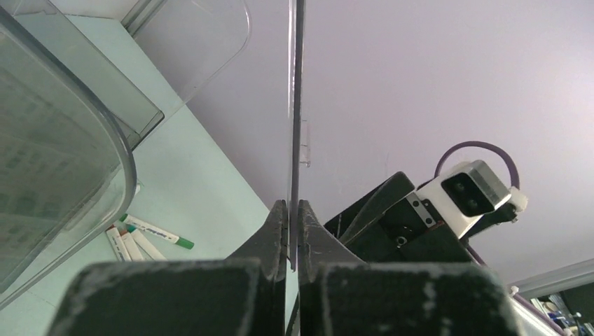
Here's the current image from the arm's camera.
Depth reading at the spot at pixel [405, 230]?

29.0 cm.

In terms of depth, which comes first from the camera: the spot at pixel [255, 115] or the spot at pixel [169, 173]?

The spot at pixel [169, 173].

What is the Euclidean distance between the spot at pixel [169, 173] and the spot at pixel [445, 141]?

55.7 cm.

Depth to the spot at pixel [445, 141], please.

63.8 cm.

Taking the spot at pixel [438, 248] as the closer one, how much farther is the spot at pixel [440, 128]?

35.2 cm.

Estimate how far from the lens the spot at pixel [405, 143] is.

65.7 cm.

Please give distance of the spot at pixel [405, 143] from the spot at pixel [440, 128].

7.4 cm.

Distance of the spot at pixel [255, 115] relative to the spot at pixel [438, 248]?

52.8 cm.

